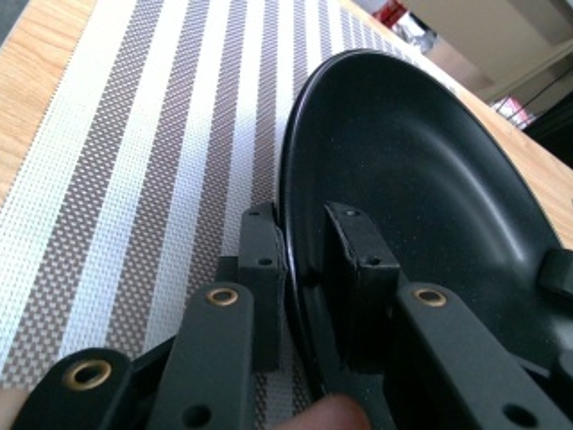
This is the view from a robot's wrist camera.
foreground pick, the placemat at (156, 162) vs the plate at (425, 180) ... placemat
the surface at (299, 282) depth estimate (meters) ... 0.09
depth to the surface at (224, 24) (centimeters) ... 21
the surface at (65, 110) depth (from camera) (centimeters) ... 13
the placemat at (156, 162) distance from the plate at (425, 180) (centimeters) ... 14
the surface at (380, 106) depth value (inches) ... 8
